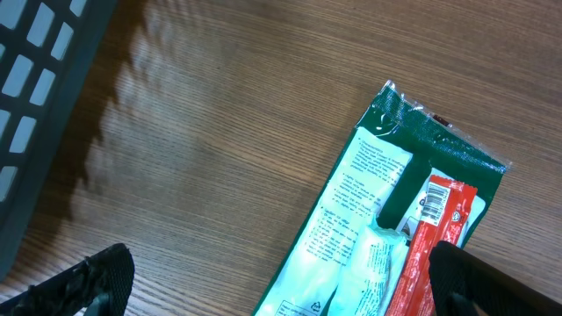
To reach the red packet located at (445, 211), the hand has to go right.
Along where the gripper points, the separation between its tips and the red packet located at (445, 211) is 12.1 cm.
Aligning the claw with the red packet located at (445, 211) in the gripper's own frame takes 13.6 cm right and 7.1 cm down.
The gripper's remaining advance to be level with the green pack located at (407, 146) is 15.9 cm.
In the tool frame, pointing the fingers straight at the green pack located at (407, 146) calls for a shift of 11.1 cm right and 2.8 cm down.
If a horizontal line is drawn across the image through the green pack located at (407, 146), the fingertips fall below it.
